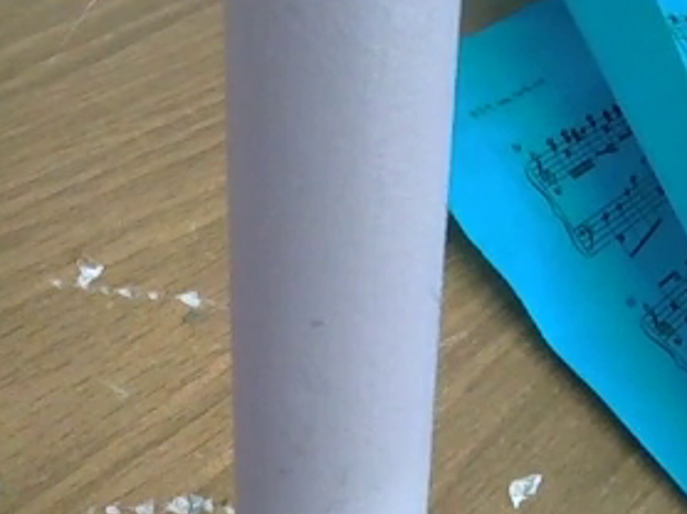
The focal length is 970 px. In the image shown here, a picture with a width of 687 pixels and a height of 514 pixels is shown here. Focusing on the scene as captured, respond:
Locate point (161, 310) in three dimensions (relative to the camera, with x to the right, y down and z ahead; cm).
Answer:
(-3.2, 0.9, 16.8)

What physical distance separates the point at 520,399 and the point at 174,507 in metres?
0.07

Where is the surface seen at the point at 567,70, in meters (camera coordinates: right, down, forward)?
(0.051, -0.042, 0.228)

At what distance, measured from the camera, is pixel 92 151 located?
0.18 m

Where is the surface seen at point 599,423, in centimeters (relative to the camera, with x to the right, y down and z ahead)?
(4.9, 3.2, 18.3)

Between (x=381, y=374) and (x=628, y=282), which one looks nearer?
(x=381, y=374)

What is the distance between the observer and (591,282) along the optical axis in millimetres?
197

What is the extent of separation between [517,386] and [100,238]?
8.1cm

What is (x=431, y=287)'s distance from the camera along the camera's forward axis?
61 millimetres

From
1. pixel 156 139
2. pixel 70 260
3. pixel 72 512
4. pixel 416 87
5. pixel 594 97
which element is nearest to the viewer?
pixel 416 87

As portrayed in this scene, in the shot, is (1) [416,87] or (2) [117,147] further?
(2) [117,147]

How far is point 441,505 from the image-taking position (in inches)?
6.42

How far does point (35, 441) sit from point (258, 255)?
0.335 ft

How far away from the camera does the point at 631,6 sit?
0.19m

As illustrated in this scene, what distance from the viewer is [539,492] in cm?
17.0

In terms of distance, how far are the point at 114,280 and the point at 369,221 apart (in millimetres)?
119

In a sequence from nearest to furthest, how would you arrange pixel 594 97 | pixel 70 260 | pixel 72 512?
pixel 72 512, pixel 70 260, pixel 594 97

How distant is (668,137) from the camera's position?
7.28 inches

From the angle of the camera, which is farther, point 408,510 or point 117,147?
point 117,147

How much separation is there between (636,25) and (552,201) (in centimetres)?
3.7

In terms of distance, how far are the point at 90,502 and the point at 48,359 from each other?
2.6 cm

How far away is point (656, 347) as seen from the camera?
0.637 feet

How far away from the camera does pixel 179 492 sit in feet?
0.49
